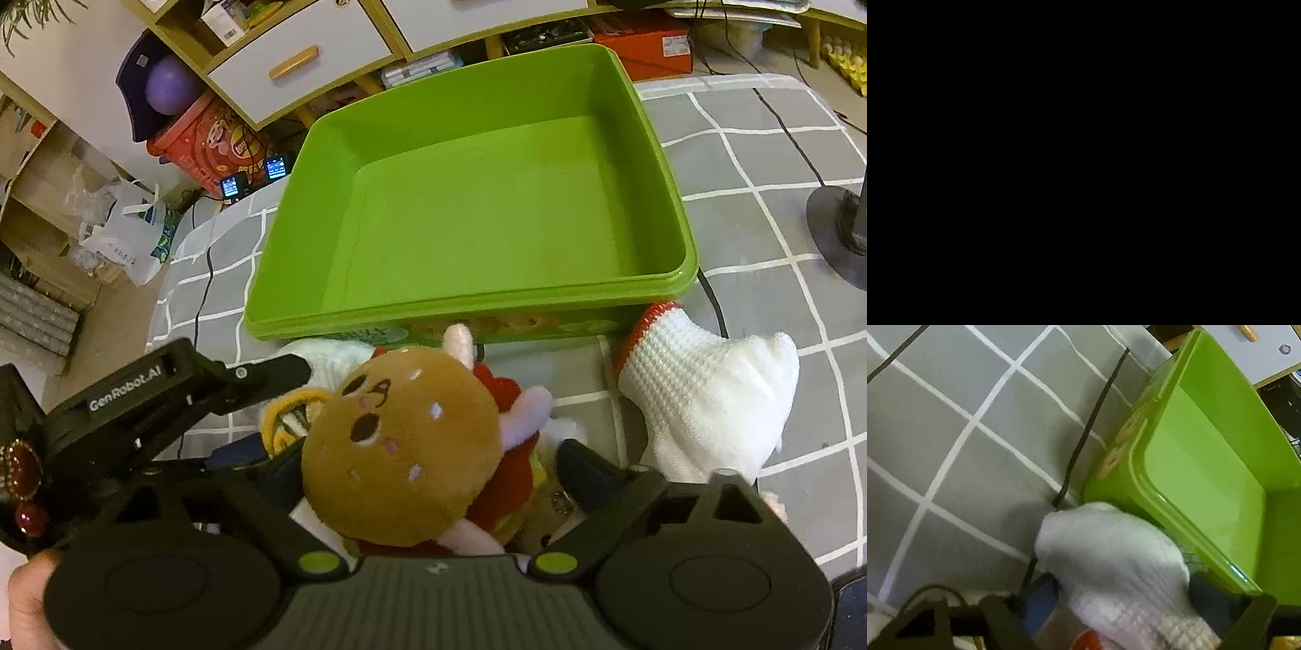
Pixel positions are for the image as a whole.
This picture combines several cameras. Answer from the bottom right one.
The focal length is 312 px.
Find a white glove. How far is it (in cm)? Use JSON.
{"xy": [1121, 574], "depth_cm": 13.8}
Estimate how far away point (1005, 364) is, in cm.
18.1
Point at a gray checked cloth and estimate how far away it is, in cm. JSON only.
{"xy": [913, 394], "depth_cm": 13.6}
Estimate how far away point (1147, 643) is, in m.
0.131
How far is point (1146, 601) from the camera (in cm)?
13.5
